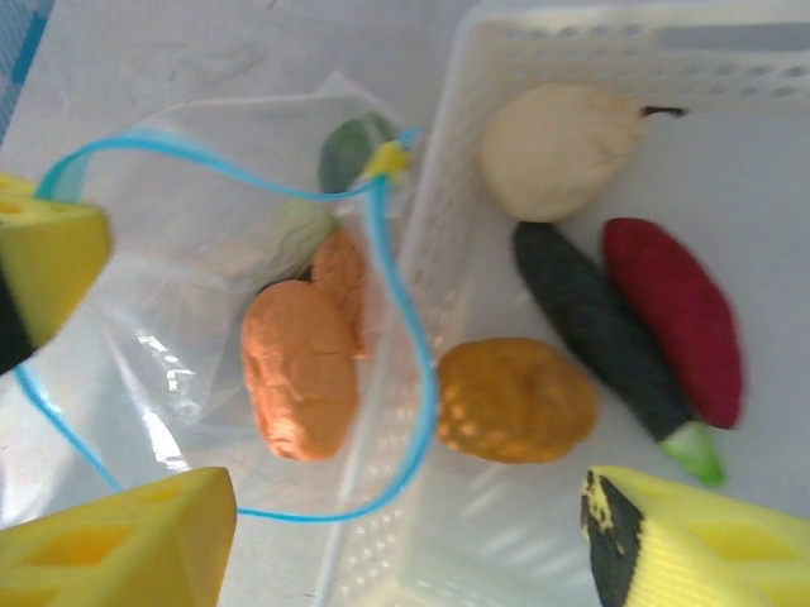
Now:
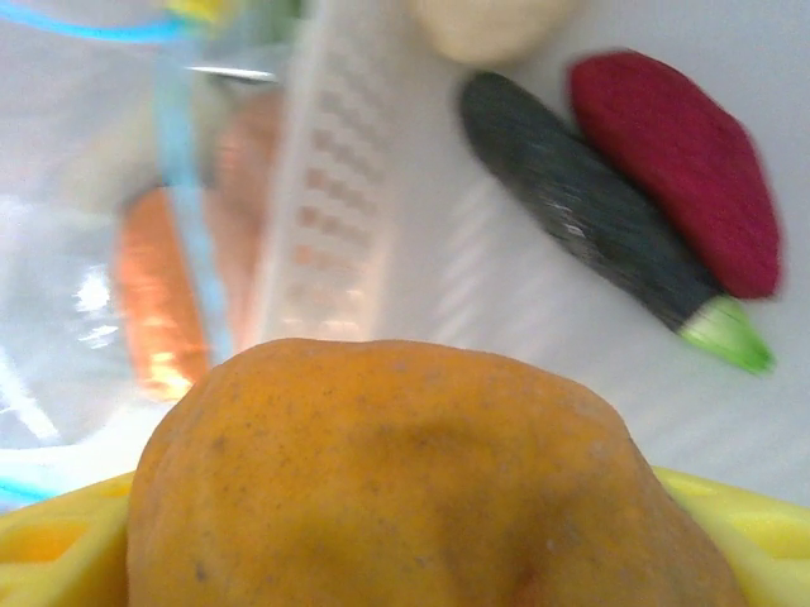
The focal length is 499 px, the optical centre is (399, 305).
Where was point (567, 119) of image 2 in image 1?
[599, 263]
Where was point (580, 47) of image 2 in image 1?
[612, 207]
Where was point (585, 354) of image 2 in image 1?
[588, 447]
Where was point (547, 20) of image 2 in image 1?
[589, 193]
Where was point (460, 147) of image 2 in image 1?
[509, 266]
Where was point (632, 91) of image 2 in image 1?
[646, 257]
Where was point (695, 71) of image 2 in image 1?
[697, 242]
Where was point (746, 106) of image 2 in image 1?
[732, 276]
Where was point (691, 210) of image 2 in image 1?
[680, 352]
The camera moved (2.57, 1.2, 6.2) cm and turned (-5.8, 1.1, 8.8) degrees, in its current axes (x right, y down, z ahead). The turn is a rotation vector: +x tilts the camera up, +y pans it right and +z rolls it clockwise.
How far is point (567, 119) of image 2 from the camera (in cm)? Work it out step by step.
Same point in image 1: (599, 263)
Lens distortion: small
Without the rotation = (599, 263) rotated by (5.8, -1.1, -8.8) degrees = (579, 182)
Disparity in y = 182 − 119 = 63 px
Pixels from centre = 182 − 305 = -123 px
Depth = (focal length × move down − pixels from centre × move ahead) / disparity = (499 × 1.2 − (-123) × 6.2) / 63 = (598.8 − (-762.6)) / 63 = 1361.4 / 63 = 21.6 cm
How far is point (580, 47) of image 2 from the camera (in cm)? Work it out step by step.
Same point in image 1: (612, 207)
Lens distortion: small
Without the rotation = (612, 207) rotated by (5.8, -1.1, -8.8) degrees = (585, 123)
Disparity in y = 123 − 47 = 76 px
Pixels from centre = 123 − 305 = -182 px
Depth = (focal length × move down − pixels from centre × move ahead) / disparity = (499 × 1.2 − (-182) × 6.2) / 76 = (598.8 − (-1128.4)) / 76 = 1727.2 / 76 = 22.7 cm
